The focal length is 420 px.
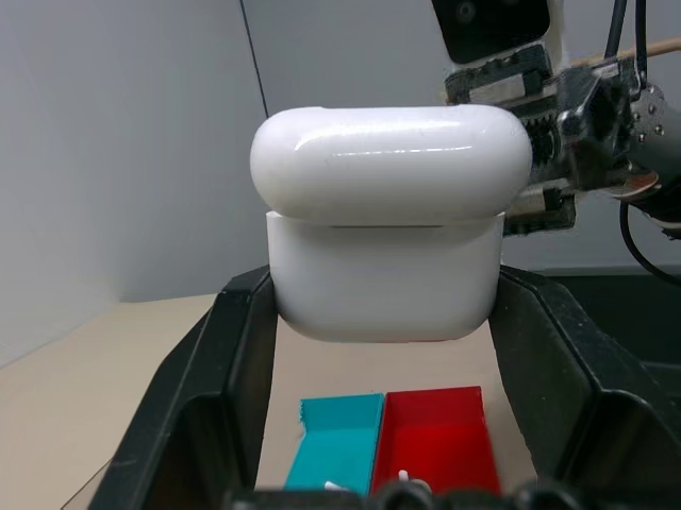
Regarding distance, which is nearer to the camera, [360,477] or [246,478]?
[246,478]

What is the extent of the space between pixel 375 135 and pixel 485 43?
0.361 ft

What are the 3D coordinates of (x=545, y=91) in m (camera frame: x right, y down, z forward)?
(0.066, -0.053, 0.134)

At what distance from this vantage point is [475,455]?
0.279 m

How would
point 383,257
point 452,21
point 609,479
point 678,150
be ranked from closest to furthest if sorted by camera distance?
point 609,479, point 383,257, point 452,21, point 678,150

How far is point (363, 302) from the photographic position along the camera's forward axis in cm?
8.7

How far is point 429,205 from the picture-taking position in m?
0.072

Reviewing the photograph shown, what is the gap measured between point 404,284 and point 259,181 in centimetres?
3.5

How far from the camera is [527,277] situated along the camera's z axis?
0.080 m

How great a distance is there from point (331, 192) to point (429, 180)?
1.6 cm

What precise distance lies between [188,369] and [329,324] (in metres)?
0.033

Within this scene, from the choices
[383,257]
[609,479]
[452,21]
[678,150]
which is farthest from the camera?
[678,150]

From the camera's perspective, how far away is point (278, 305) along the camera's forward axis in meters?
0.090

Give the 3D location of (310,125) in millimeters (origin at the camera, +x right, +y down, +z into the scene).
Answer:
(-5, -21, 69)

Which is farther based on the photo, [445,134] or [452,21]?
[452,21]

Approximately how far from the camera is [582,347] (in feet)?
0.205

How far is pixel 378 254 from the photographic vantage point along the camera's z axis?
8.4 centimetres

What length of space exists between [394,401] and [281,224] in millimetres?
268

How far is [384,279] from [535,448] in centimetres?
4.0

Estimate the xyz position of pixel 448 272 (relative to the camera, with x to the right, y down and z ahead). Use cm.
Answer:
(2.1, 0.3, 8.3)

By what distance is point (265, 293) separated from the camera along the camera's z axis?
84 mm

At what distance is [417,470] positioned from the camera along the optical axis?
0.909ft
